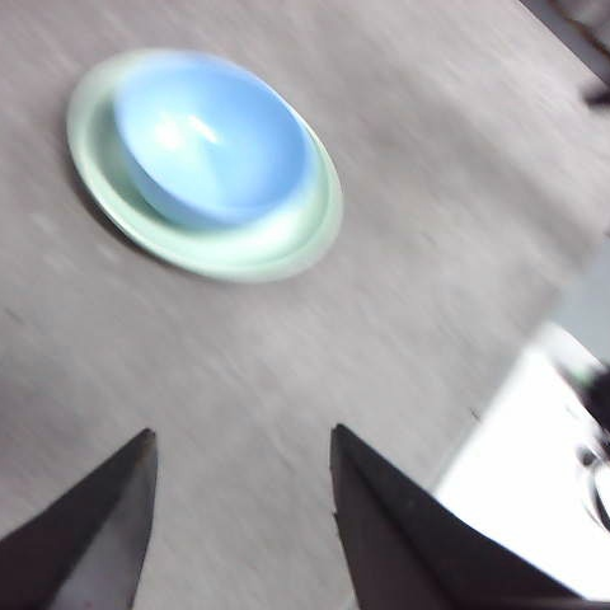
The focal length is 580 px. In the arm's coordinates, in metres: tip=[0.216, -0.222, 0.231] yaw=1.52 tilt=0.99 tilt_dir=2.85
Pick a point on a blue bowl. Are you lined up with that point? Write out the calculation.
Blue bowl: pixel (211, 140)
Spot straight below the gripper: (106, 591)
Error right in the image ~ 0.038 m
Error up in the image ~ 0.321 m
Image right, in the arm's axes = (cos(yaw), sin(yaw)) = (cos(1.52), sin(1.52)) = (0.051, 0.999)
Image up, in the arm's axes = (-sin(yaw), cos(yaw)) = (-0.999, 0.051)
Move = error right * image right + error up * image up = 0.038 * (0.051, 0.999) + 0.321 * (-0.999, 0.051) = (-0.319, 0.054) m
Target = tip + move = (0.216, -0.222) + (-0.319, 0.054) = (-0.103, -0.168) m
Length of the move = sqrt((-0.319)**2 + 0.054**2) = 0.324 m
Lined up (within 0.02 m)? 0.324 >= 0.02, so no
